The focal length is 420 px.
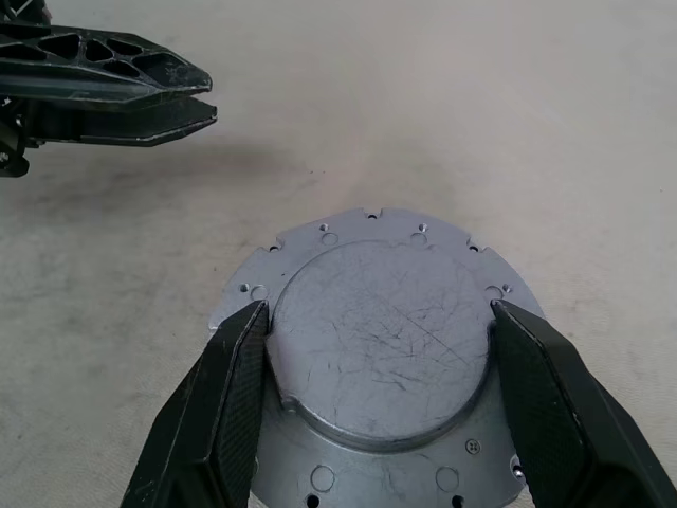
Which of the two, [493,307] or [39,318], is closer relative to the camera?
[493,307]

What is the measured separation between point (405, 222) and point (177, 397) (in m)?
0.07

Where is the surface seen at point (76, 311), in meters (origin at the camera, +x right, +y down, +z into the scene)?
(-0.090, 0.021, 0.145)

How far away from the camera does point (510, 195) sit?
0.17 meters

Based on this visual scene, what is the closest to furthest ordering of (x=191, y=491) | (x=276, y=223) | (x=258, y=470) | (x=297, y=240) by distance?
(x=191, y=491) → (x=258, y=470) → (x=297, y=240) → (x=276, y=223)

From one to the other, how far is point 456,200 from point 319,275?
3.55 inches

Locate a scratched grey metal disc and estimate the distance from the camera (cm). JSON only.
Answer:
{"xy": [383, 339], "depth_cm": 9.5}

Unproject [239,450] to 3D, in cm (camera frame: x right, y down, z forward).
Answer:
(-1.6, 3.5, 7.3)

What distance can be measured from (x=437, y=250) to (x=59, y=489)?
123mm

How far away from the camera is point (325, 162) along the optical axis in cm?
18.5

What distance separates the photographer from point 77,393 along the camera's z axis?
130mm

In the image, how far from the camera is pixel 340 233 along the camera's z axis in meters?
0.12

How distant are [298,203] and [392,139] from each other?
0.06 meters

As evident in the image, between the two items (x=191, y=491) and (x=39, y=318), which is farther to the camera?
(x=39, y=318)

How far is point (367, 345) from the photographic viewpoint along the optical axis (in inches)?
3.71

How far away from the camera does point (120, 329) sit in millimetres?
141

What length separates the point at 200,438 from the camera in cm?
6.3

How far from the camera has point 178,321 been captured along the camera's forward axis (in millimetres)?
143
